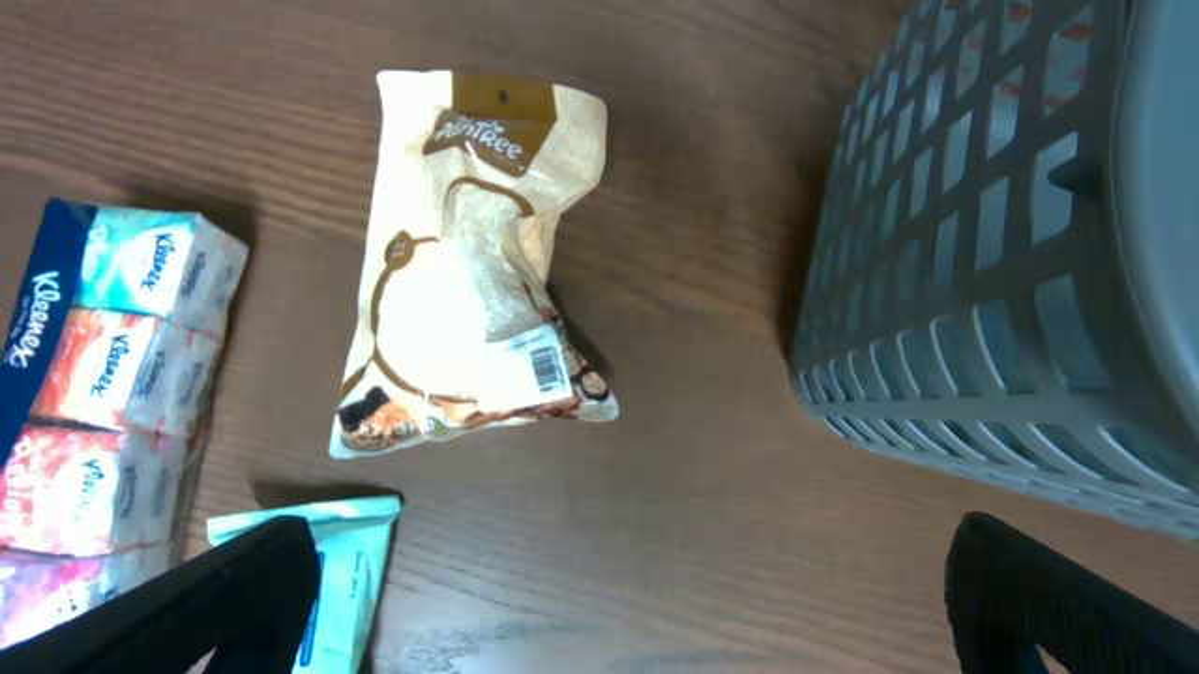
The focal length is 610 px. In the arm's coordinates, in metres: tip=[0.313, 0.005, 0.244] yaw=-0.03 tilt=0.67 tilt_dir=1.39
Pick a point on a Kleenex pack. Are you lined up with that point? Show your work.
Kleenex pack: pixel (103, 375)
Spot straight below the gripper: (548, 488)
Gap right in the image ≈ -0.205 m
Gap up in the image ≈ 0.051 m
Image right, in the arm's axes = (cos(yaw), sin(yaw)) = (cos(-0.03), sin(-0.03)) = (1.000, -0.030)
Image up, in the arm's axes = (-sin(yaw), cos(yaw)) = (0.030, 1.000)
Move = gap right × image right + gap up × image up = -0.205 × (1.000, -0.030) + 0.051 × (0.030, 1.000) = (-0.203, 0.057) m
Target = tip + move = (0.313, 0.005) + (-0.203, 0.057) = (0.110, 0.062) m
Distance to move = √((-0.203)² + 0.057²) = 0.211 m
Lined up (within 0.02 m)? 0.211 ≥ 0.02, so no
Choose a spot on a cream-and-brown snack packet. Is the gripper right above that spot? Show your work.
Cream-and-brown snack packet: pixel (476, 281)
Spot straight below the gripper: (548, 488)
Gap right in the image ≈ -0.043 m
Gap up in the image ≈ 0.111 m
Image right, in the arm's axes = (cos(yaw), sin(yaw)) = (cos(-0.03), sin(-0.03)) = (1.000, -0.030)
Image up, in the arm's axes = (-sin(yaw), cos(yaw)) = (0.030, 1.000)
Move = gap right × image right + gap up × image up = -0.043 × (1.000, -0.030) + 0.111 × (0.030, 1.000) = (-0.040, 0.112) m
Target = tip + move = (0.313, 0.005) + (-0.040, 0.112) = (0.273, 0.117) m
Distance to move = √((-0.040)² + 0.112²) = 0.119 m
Lined up (within 0.02 m)? 0.119 ≥ 0.02, so no
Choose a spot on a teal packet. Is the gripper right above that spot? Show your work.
Teal packet: pixel (347, 560)
Spot straight below the gripper: (548, 488)
Gap right in the image ≈ -0.100 m
Gap up in the image ≈ -0.035 m
Image right, in the arm's axes = (cos(yaw), sin(yaw)) = (cos(-0.03), sin(-0.03)) = (1.000, -0.030)
Image up, in the arm's axes = (-sin(yaw), cos(yaw)) = (0.030, 1.000)
Move = gap right × image right + gap up × image up = -0.100 × (1.000, -0.030) + (-0.035) × (0.030, 1.000) = (-0.101, -0.032) m
Target = tip + move = (0.313, 0.005) + (-0.101, -0.032) = (0.212, -0.027) m
Distance to move = √((-0.101)² + (-0.032)²) = 0.106 m
Lined up (within 0.02 m)? 0.106 ≥ 0.02, so no
